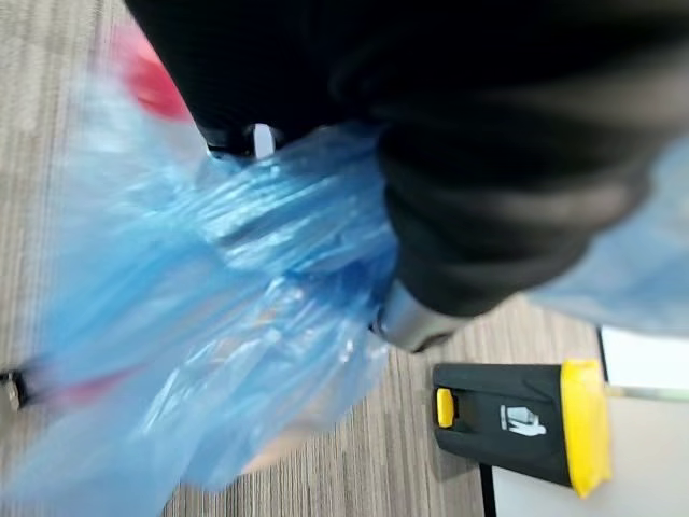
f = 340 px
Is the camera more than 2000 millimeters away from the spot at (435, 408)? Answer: no
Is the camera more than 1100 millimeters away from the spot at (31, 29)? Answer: no
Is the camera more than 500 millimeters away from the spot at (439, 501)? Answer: yes
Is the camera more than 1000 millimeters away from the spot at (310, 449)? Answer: no
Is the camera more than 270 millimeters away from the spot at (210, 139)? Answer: no
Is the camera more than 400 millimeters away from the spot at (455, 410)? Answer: yes
